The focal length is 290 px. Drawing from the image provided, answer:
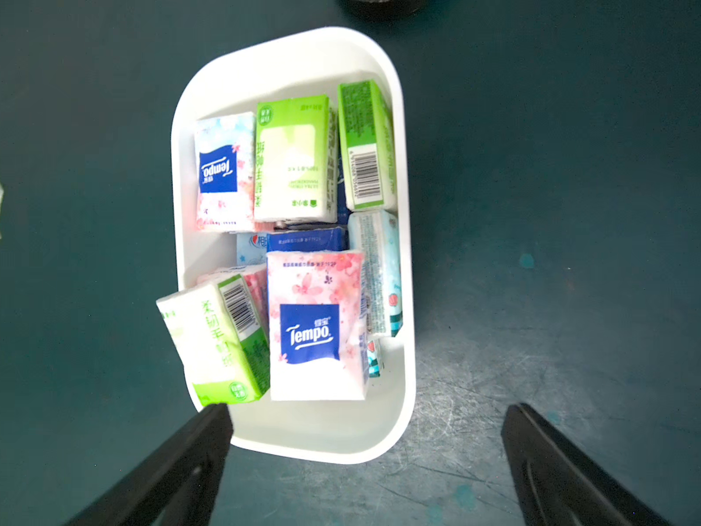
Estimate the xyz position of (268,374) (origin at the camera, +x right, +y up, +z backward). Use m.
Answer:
(-0.054, -0.069, -0.198)

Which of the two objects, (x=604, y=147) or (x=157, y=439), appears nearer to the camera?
(x=604, y=147)

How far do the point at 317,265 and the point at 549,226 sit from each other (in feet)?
0.542

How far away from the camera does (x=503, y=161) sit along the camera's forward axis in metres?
0.212

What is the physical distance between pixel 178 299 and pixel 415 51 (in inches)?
9.44

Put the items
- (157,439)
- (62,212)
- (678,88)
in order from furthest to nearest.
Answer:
(62,212)
(157,439)
(678,88)

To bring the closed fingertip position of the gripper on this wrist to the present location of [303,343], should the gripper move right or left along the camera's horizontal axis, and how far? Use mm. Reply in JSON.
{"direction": "left", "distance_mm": 32}

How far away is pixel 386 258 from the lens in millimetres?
186

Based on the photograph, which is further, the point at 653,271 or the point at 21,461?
the point at 21,461

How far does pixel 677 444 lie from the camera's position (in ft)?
0.613

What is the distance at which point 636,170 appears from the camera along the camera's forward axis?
0.623ft

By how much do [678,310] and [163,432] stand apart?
439 mm

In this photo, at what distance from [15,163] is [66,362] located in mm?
234

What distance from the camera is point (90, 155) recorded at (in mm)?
327

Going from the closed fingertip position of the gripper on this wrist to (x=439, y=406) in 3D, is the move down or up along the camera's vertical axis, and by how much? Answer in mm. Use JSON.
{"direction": "down", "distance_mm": 53}

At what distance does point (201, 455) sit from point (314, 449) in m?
0.118

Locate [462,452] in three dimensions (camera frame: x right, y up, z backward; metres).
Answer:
(0.085, -0.134, -0.224)

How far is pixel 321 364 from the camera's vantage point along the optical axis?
162 millimetres

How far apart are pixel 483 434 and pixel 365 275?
14.8 cm

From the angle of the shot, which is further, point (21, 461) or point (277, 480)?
point (21, 461)

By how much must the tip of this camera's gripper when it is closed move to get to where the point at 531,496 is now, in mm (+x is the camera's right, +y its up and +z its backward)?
(46, -13, 10)

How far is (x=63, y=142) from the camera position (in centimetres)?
33.9

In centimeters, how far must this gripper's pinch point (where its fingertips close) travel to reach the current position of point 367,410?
11.4

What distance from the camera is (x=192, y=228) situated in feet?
0.722

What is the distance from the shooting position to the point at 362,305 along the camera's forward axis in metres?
0.168

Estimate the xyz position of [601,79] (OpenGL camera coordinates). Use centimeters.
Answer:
(17.0, 11.6, -19.4)

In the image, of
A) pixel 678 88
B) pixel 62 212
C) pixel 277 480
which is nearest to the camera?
pixel 678 88
